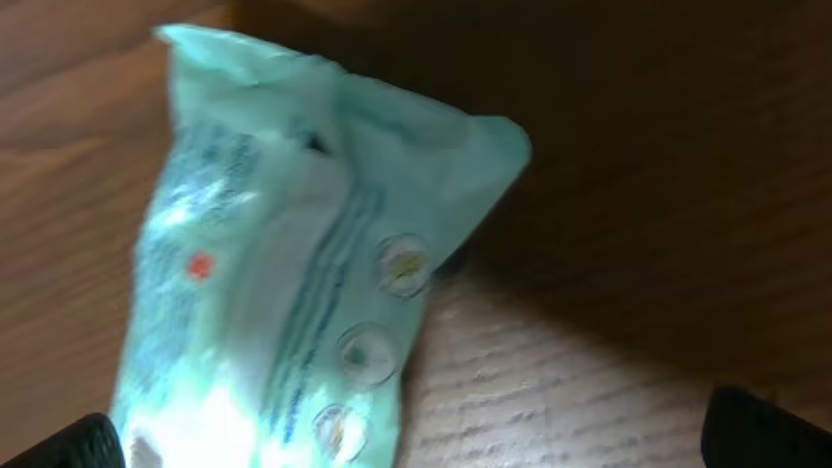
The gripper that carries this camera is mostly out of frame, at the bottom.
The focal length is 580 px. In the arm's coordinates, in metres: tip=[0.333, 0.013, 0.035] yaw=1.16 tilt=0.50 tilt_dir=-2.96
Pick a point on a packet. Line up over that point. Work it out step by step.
Packet: at (336, 178)
Spot straight below the gripper: (452, 382)
Gap right in the image ≈ -0.019 m
Gap up in the image ≈ 0.046 m
Image right, in the arm's axes = (cos(yaw), sin(yaw)) = (cos(1.16), sin(1.16)) = (0.399, 0.917)
Image up, in the arm's axes = (-sin(yaw), cos(yaw)) = (-0.917, 0.399)
Move = gap right * image right + gap up * image up = -0.019 * (0.399, 0.917) + 0.046 * (-0.917, 0.399) = (-0.050, 0.001) m
Target = tip + move = (0.333, 0.013) + (-0.050, 0.001) = (0.283, 0.014) m
Distance to move = sqrt((-0.050)^2 + 0.001^2) = 0.050 m
Already lined up (within 0.02 m)? 0.050 >= 0.02, so no
